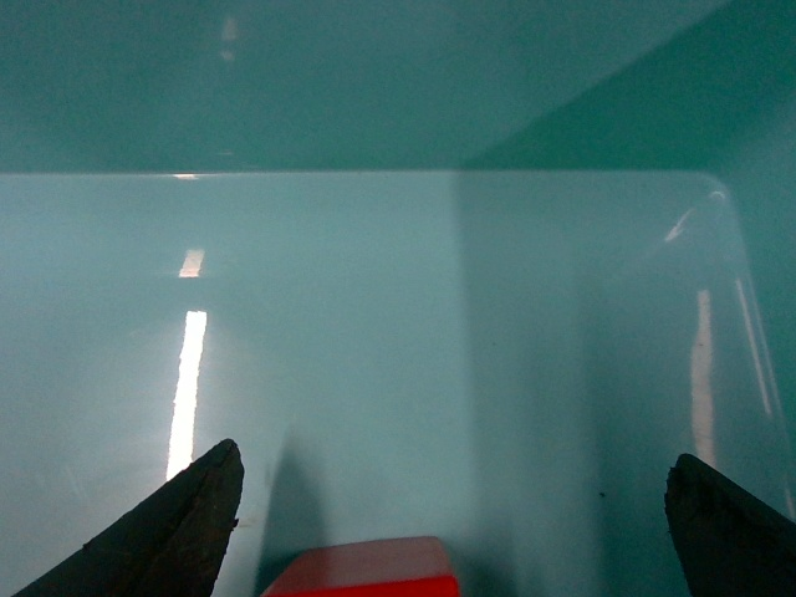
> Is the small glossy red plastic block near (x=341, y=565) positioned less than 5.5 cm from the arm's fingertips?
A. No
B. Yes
B. Yes
